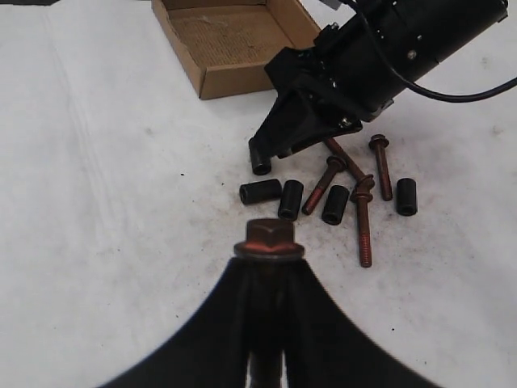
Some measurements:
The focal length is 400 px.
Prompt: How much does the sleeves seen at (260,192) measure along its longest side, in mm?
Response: 36 millimeters

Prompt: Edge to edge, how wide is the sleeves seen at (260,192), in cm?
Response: 1.7 centimeters

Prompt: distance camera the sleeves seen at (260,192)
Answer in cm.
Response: 33.6 centimeters

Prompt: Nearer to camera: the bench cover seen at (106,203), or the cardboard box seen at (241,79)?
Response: The bench cover

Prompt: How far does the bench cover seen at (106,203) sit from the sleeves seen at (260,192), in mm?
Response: 122 millimeters

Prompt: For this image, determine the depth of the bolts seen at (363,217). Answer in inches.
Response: 13.9 inches

